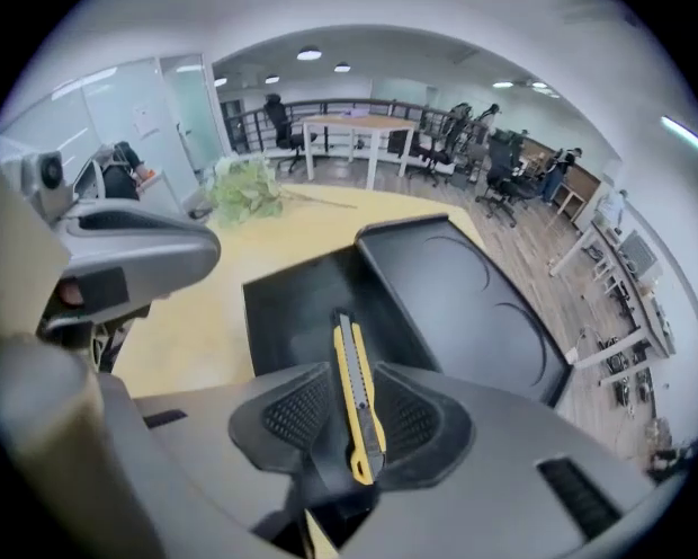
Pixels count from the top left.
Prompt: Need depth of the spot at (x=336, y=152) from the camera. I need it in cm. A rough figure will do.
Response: 243 cm

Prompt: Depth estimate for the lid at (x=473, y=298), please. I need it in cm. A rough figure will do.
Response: 13 cm

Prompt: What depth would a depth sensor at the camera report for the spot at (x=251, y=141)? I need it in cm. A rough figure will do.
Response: 257 cm

